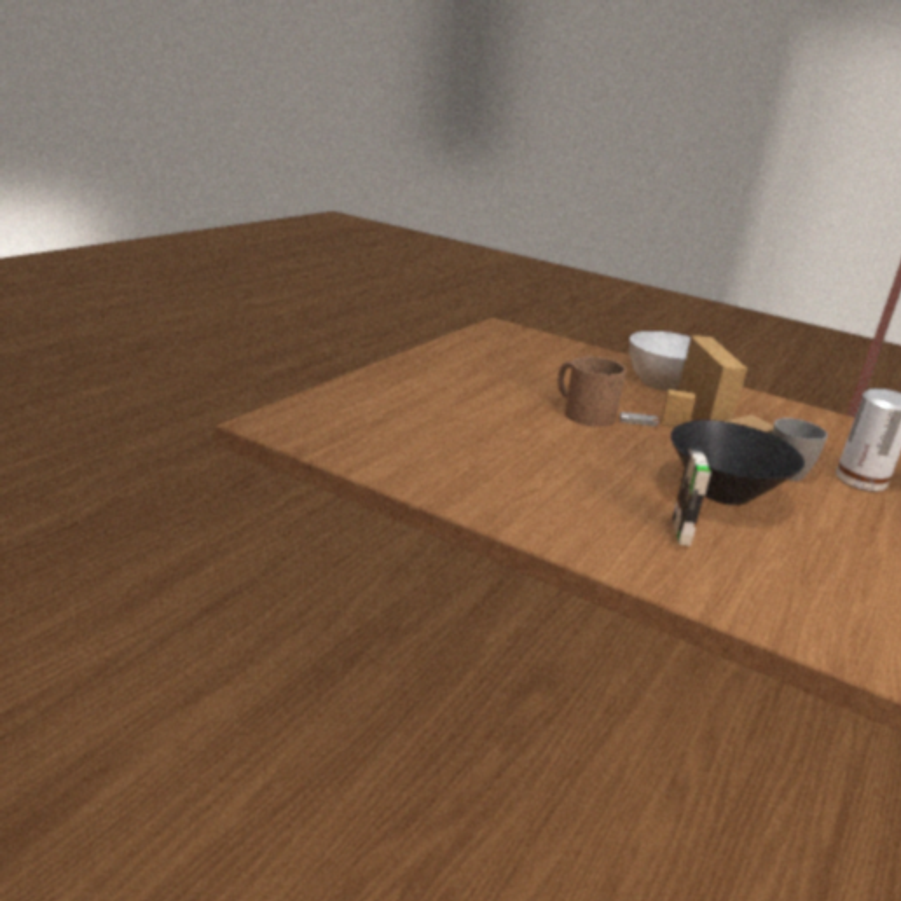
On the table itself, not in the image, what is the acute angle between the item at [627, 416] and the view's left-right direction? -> Approx. 5 deg.
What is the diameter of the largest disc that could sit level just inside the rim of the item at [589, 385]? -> Approx. 72 millimetres.
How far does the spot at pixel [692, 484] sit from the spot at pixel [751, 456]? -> Approx. 214 millimetres.
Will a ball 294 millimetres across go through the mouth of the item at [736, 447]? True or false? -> False.
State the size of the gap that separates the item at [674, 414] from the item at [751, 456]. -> Approx. 110 millimetres.
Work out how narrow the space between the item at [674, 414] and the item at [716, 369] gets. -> Approx. 15 millimetres.
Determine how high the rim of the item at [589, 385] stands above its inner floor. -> Approx. 75 millimetres.
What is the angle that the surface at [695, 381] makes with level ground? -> Approx. 90 deg.
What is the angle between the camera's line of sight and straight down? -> Approx. 64 deg.
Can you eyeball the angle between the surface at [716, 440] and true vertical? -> Approx. 37 deg.
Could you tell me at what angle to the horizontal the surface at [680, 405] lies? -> Approx. 89 deg.
